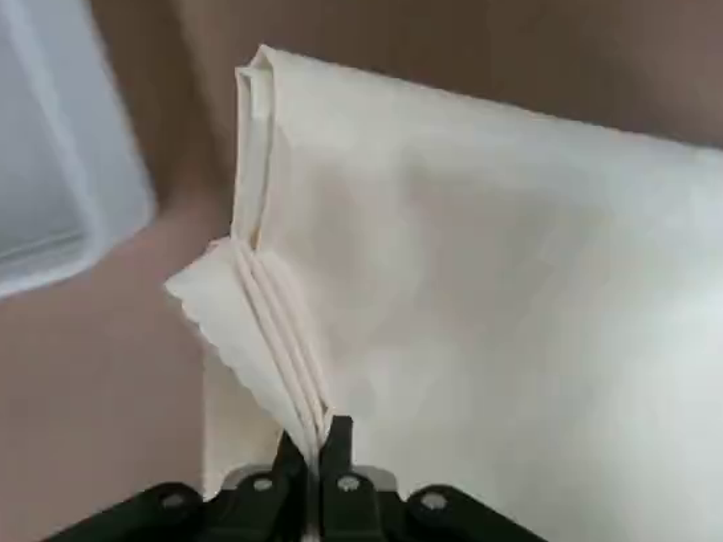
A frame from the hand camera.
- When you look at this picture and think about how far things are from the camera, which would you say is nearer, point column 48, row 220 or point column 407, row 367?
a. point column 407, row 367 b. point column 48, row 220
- a
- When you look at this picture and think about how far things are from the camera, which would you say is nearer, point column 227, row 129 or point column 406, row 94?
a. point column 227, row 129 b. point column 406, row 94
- b
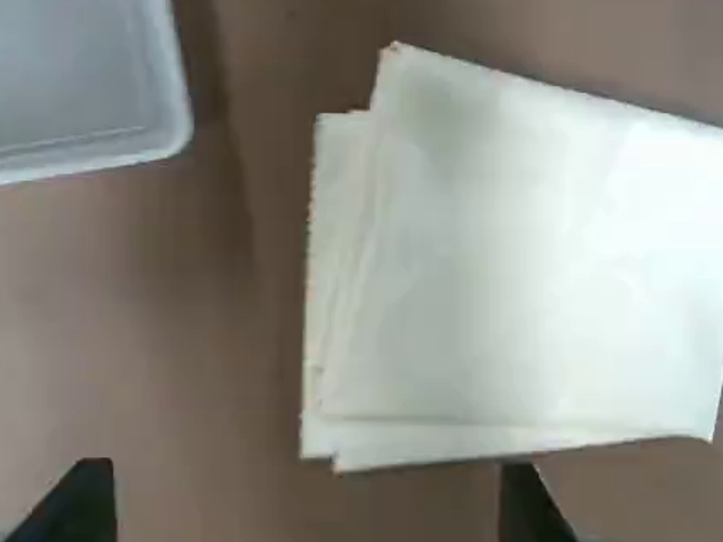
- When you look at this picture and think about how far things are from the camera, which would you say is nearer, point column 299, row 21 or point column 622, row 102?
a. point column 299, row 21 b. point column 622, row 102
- a
